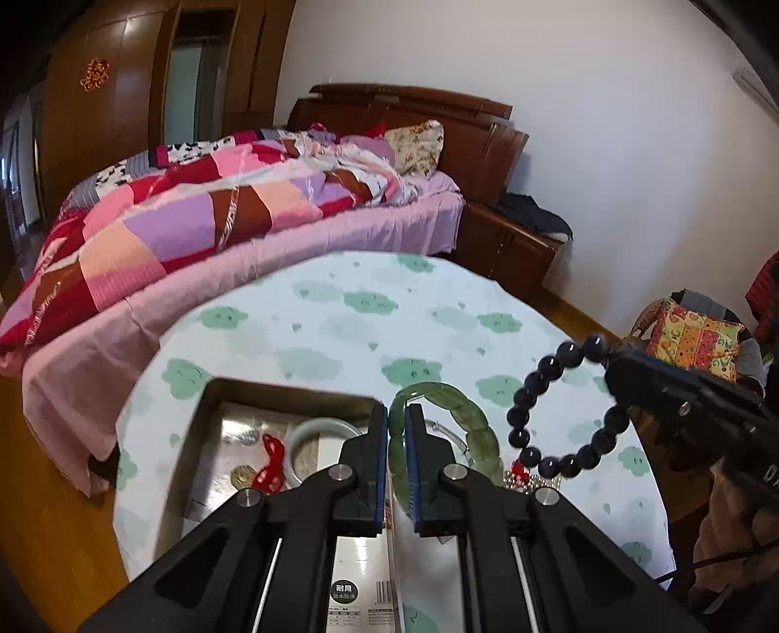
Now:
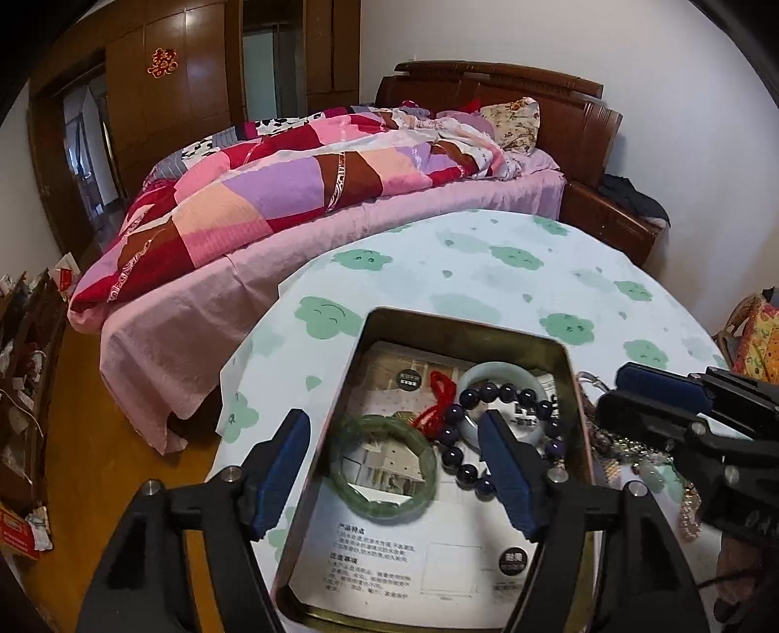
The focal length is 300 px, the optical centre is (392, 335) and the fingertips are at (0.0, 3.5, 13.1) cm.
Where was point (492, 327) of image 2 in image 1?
[314, 391]
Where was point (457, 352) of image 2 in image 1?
[293, 408]
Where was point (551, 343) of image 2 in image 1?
[370, 399]
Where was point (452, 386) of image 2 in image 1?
[280, 446]
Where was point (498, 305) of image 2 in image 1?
[341, 356]
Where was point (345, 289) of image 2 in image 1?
[204, 350]
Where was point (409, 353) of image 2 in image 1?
[250, 411]
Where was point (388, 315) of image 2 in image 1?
[224, 383]
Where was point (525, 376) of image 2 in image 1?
[348, 429]
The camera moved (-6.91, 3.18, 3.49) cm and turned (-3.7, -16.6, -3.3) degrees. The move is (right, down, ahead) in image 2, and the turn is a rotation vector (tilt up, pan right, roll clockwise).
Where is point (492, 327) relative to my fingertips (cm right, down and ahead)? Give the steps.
In image 1: (314, 391)
Lens distortion: too large to triangulate
Estimated depth ≈ 20.3 cm
Right of the camera ≈ 7.1 cm
Down from the camera ≈ -0.5 cm
From the fingertips = (right, down, depth) − fingertips = (7.1, -0.5, 20.3) − (0.0, 3.5, 13.1) = (7.1, -4.0, 7.2) cm
Would closing now pinch that exact spot? no
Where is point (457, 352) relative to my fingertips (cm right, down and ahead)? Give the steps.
In image 1: (293, 408)
Lens distortion: too large to triangulate
Estimated depth ≈ 22.7 cm
Right of the camera = (x − centre x) × depth / focal length = (457 − 392) × 22.7 / 300 = 4.9 cm
Down from the camera = (y − centre y) × depth / focal length = (352 − 335) × 22.7 / 300 = 1.3 cm
From the fingertips = (right, down, depth) − fingertips = (4.9, 1.3, 22.7) − (0.0, 3.5, 13.1) = (4.9, -2.2, 9.6) cm
Would closing now pinch that exact spot? no
